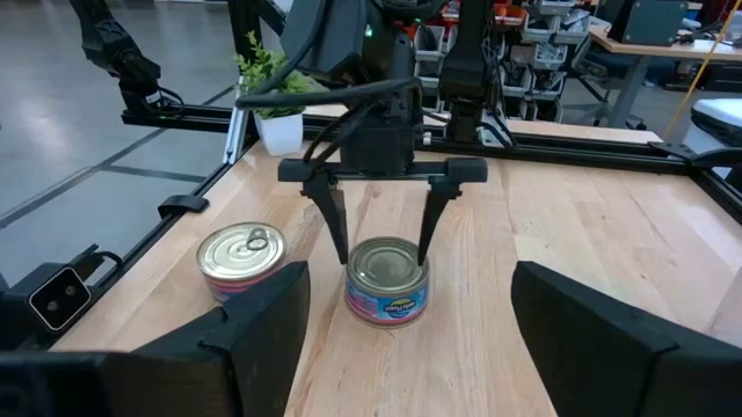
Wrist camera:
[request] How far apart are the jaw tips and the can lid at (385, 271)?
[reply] 24.1 cm
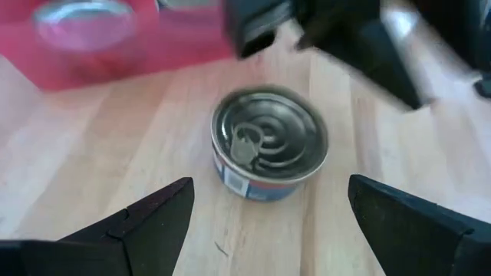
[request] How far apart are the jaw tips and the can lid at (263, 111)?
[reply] 8.0 cm
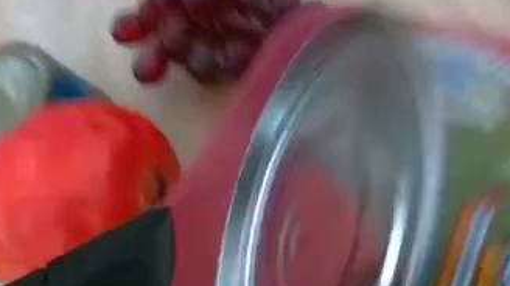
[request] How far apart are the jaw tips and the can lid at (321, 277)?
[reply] 2.4 cm
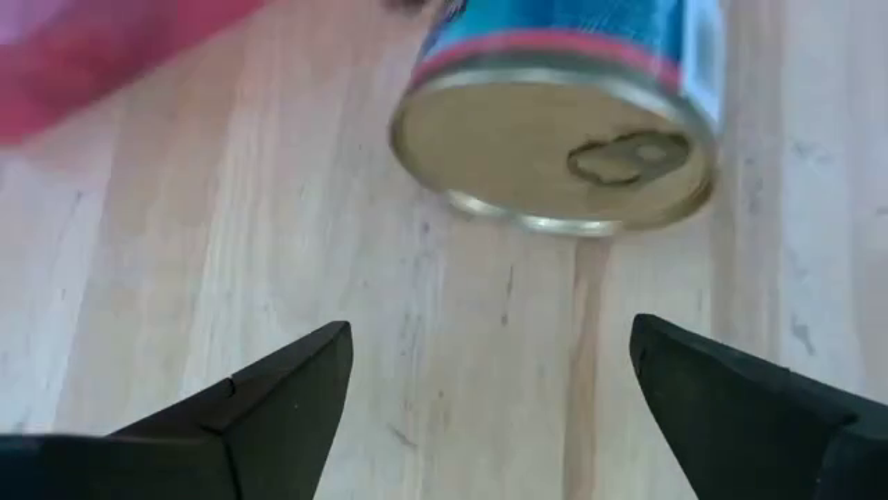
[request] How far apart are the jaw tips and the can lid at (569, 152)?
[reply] 4.8 cm
